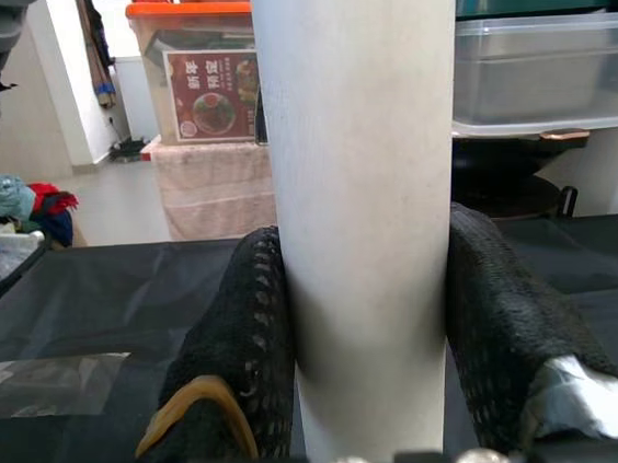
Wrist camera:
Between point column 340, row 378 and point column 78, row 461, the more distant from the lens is point column 78, row 461.
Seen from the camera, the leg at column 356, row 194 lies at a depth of 2.7 in.
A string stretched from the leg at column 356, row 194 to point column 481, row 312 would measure 1.0 in.
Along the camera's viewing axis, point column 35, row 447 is 12.4 in out.
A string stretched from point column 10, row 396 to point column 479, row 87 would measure 23.9 in.
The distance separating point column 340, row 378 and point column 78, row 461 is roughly 11.8 in.
